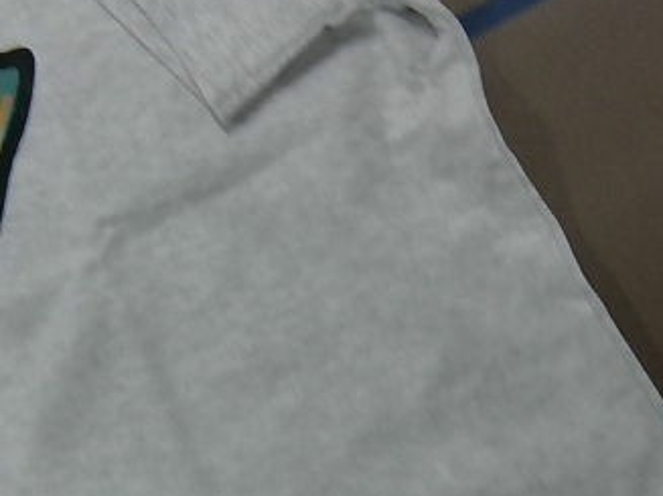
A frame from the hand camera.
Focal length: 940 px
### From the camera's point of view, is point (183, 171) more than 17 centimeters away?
yep

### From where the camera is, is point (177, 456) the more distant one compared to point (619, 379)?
yep

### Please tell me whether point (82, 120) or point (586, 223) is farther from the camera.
I think point (82, 120).

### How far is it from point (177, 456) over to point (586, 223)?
Straight line: 15.6 centimeters.

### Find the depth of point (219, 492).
Point (219, 492) sits about 31.0 centimeters away.

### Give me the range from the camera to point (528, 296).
Estimated at 29.0 centimeters.

